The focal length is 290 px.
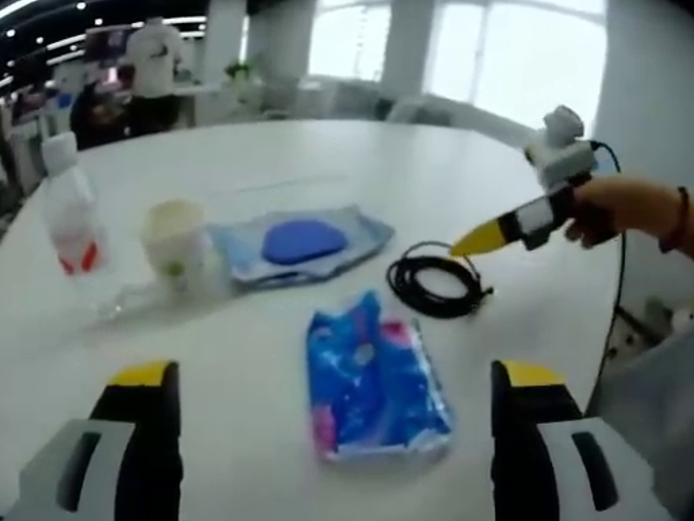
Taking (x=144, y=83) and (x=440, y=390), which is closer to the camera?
(x=440, y=390)

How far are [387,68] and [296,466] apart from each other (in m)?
3.472

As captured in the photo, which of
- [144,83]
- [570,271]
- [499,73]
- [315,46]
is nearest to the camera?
[570,271]

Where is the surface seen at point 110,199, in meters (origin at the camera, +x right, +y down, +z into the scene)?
(-0.428, -0.103, 0.380)

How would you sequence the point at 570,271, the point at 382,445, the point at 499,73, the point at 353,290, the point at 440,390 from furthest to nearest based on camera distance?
1. the point at 499,73
2. the point at 570,271
3. the point at 353,290
4. the point at 440,390
5. the point at 382,445

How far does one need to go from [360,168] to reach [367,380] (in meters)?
0.526

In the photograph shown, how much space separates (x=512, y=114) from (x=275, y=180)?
2.325 meters

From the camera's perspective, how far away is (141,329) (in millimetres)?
209

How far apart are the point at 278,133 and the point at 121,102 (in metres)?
2.159

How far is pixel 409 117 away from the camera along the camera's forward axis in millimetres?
1440

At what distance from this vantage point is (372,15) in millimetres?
2547

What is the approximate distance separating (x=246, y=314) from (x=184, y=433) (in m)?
0.127

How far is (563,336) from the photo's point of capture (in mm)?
276

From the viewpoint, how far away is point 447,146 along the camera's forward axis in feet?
3.480

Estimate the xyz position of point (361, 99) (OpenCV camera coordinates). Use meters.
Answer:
(0.154, -1.503, 2.391)

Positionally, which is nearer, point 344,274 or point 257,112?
point 344,274

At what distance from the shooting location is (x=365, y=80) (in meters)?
3.040

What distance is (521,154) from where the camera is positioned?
4.741ft

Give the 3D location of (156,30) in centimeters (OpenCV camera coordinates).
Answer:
(-154.0, -185.3, 135.7)

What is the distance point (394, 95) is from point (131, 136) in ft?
8.755

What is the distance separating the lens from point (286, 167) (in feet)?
1.900

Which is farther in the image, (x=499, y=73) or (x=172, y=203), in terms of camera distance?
(x=499, y=73)

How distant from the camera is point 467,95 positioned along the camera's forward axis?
7.091 ft
